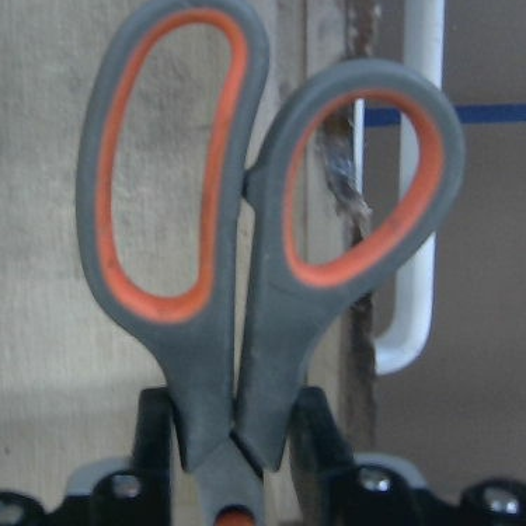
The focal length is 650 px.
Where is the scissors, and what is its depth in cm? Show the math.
Position in the image: (230, 420)
Endpoints: (79, 161), (338, 315)
Size in the image = √((338 − 79)² + (315 − 161)²) = 301 px
True size ≈ 6.5 cm
Distance = focal length × true size / size in the image = 650 × 6.5 / 301 = 14.0 cm
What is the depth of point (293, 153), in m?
0.134
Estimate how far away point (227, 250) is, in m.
0.139
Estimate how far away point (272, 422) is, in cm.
14.4
